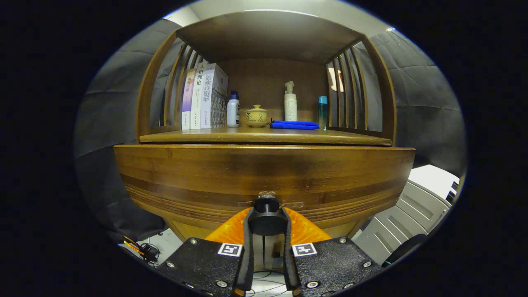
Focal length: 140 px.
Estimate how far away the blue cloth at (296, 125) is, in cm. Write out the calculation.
Physical size ≈ 13.5 cm
Edge pixels: (271, 124), (319, 126)
Apparent size = √((319 − 271)² + (126 − 124)²) = 48 px
Depth = focal length × physical size ÷ apparent size = 140 × 13.5 ÷ 48 = 39.4 cm
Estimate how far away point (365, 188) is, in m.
0.147
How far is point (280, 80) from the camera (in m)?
0.473
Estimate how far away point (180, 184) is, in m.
0.143
